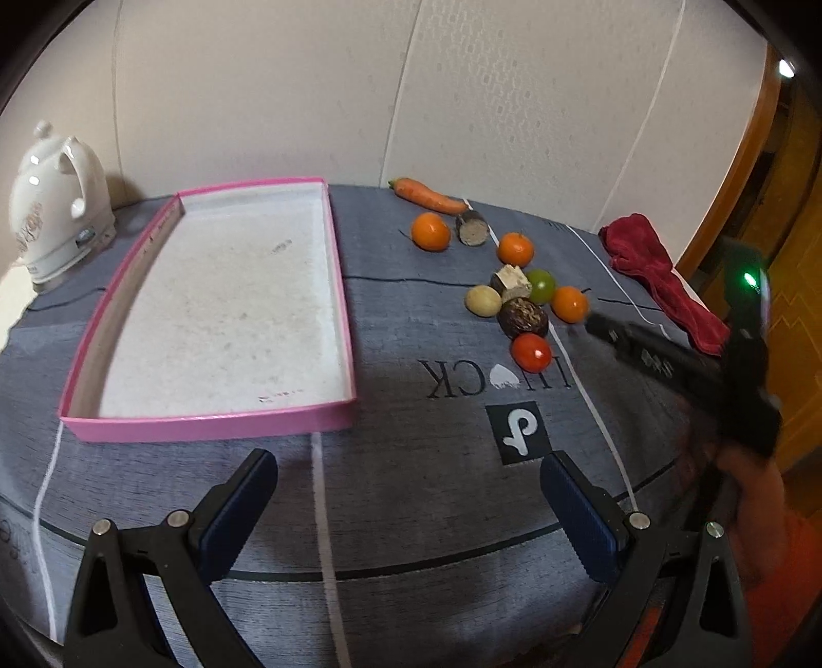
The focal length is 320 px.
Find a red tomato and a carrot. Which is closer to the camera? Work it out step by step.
Red tomato: at (529, 349), depth ≈ 21.6 cm
Carrot: at (406, 188), depth ≈ 36.2 cm
Compare the depths: 21.6 < 36.2
Closer: red tomato
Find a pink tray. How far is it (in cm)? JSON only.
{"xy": [218, 330], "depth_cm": 19.2}
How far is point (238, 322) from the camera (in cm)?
20.0
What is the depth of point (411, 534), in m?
0.140
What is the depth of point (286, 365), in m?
0.187
